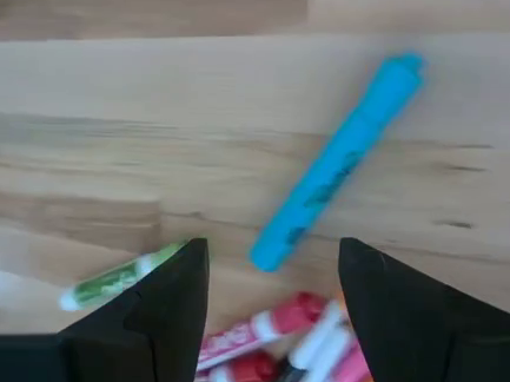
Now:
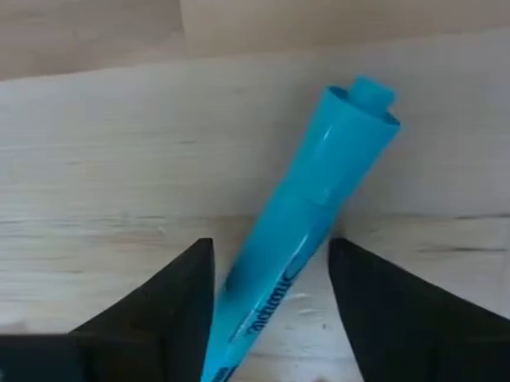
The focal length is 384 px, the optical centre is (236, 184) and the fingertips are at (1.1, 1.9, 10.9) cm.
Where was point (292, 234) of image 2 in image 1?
[356, 139]
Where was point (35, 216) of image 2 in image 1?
[190, 125]
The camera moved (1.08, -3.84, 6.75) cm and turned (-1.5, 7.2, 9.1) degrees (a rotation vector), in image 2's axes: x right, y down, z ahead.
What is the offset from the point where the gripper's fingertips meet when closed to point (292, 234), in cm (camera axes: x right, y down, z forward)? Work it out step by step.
In image 1: (356, 139)
Lens distortion: small
Without the rotation = (356, 139) rotated by (1.5, -7.2, -9.1) degrees = (296, 116)
Shift in y = 116 - 234 = -118 px
Pixels from centre = 116 - 184 = -68 px
Depth = (focal length * move down - pixels from centre * move ahead) / shift = (384 * (-3.84) - (-68) * 6.75) / (-118) = (-1474.56 - (-459)) / (-118) = -1015.56 / (-118) = 8.6 cm
Right of the camera = (x - centre x) * depth / focal length = (292 - 236) * 8.6 / 384 = 1.3 cm
Down from the camera = (y - centre y) * depth / focal length = (234 - 184) * 8.6 / 384 = 1.1 cm
From the fingertips = (right, down, depth) - fingertips = (1.3, 1.1, 8.6) - (1.1, 1.9, 10.9) = (0.2, -0.8, -2.3) cm
Between the fingers? maybe
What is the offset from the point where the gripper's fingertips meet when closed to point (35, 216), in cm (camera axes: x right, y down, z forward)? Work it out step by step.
In image 1: (190, 125)
Lens distortion: small
Without the rotation = (190, 125) rotated by (1.5, -7.2, -9.1) degrees = (130, 125)
Shift in x = 130 - 35 = 95 px
Pixels from centre = 130 - 236 = -106 px
Depth = (focal length * move right - pixels from centre * move ahead) / shift = (384 * 1.08 - (-106) * 6.75) / 95 = (414.72 - (-715.5)) / 95 = 1130.22 / 95 = 11.9 cm
Right of the camera = (x - centre x) * depth / focal length = (35 - 236) * 11.9 / 384 = -6.2 cm
Down from the camera = (y - centre y) * depth / focal length = (216 - 184) * 11.9 / 384 = 1.0 cm
From the fingertips = (right, down, depth) - fingertips = (-6.2, 1.0, 11.9) - (1.1, 1.9, 10.9) = (-7.3, -0.9, 1.0) cm
Between the fingers? no
